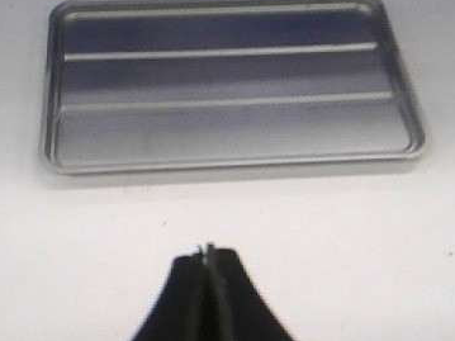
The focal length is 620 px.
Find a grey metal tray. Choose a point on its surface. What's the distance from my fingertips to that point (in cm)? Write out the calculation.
Where the fingertips would meet: at (211, 300), depth ≈ 11.7 cm
Grey metal tray: at (178, 83), depth ≈ 40.9 cm
Forward = object depth - fingertip depth = 40.9 - 11.7 = 29.2 cm
Right of the fingertips ≈ -1.4 cm
Down from the fingertips ≈ -6.2 cm
Straight-line distance = √(forward² + right² + down²) = √(29.2² + (-1.4)² + (-6.2)²) = 29.9 cm
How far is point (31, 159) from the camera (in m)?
0.376
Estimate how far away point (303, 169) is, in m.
0.374
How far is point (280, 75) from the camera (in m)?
0.414
